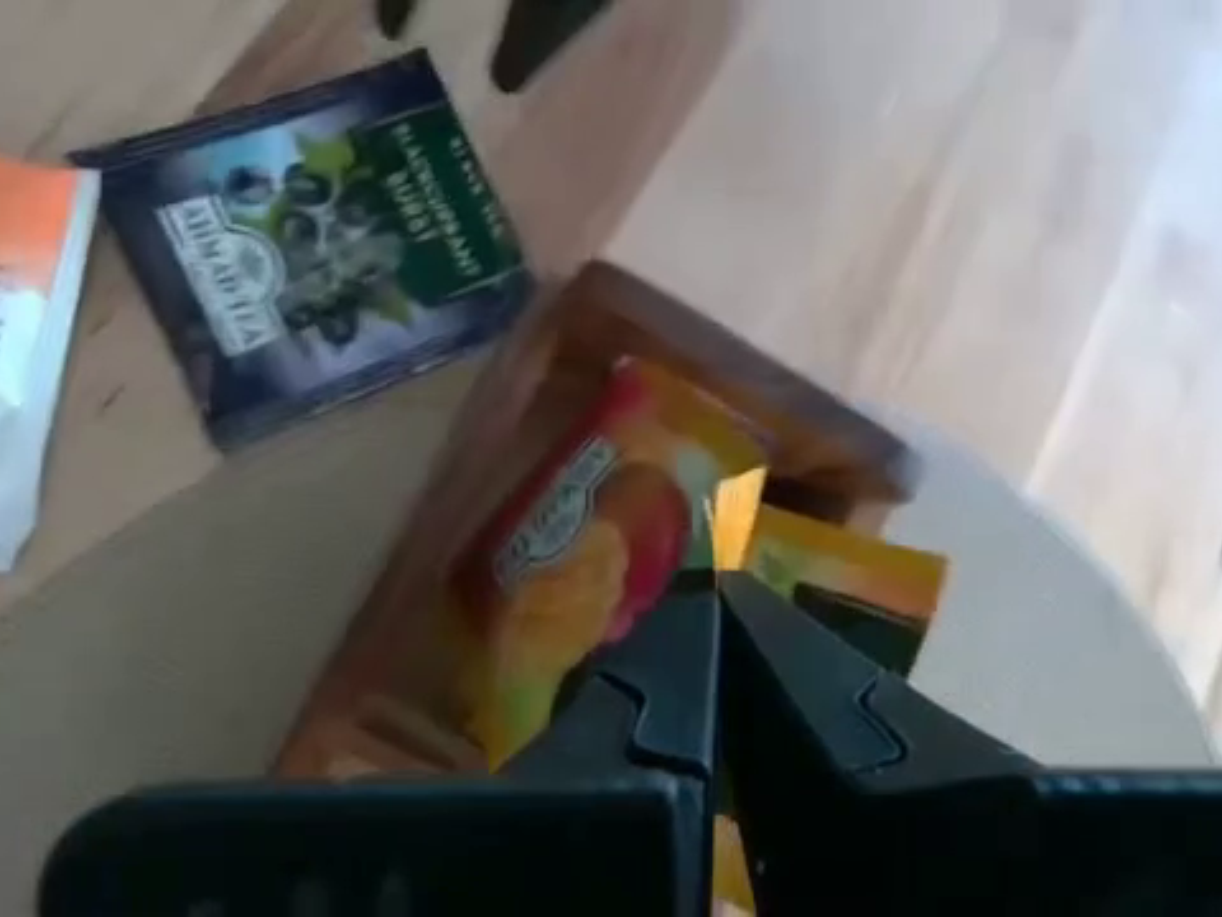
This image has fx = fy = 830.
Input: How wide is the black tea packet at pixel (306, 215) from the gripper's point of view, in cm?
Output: 7.4 cm
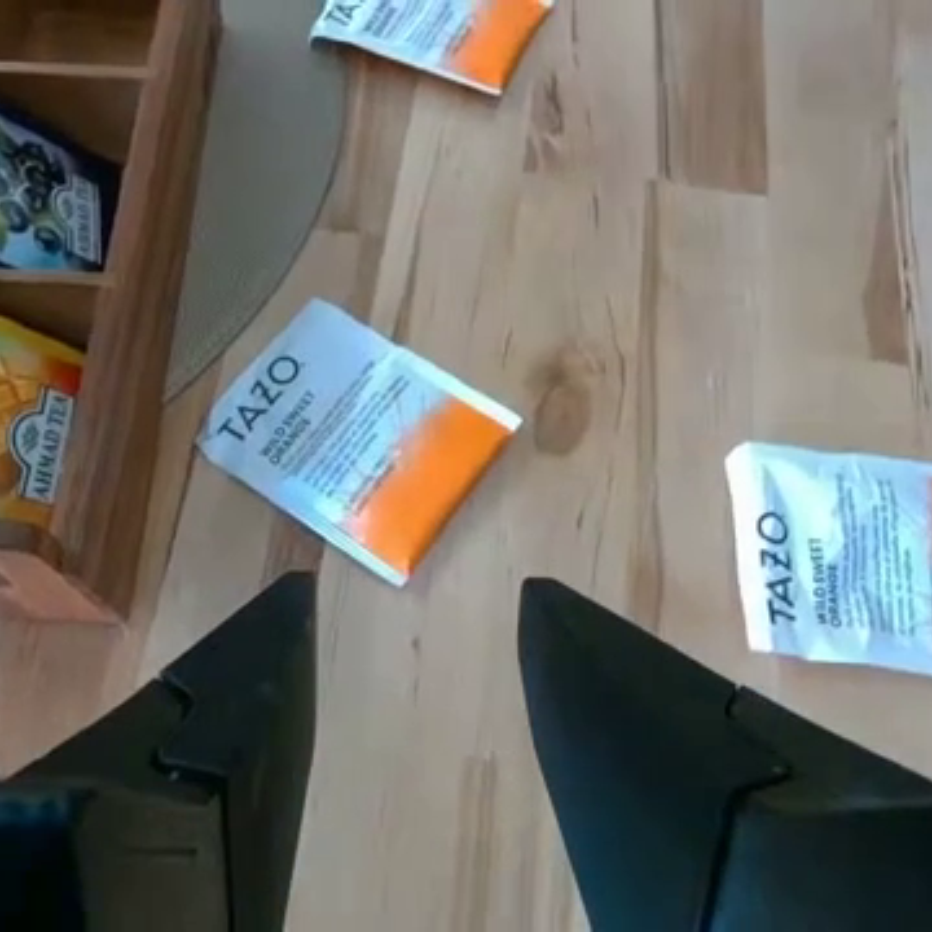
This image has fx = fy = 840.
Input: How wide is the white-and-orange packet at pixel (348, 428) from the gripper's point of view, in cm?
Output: 8.0 cm
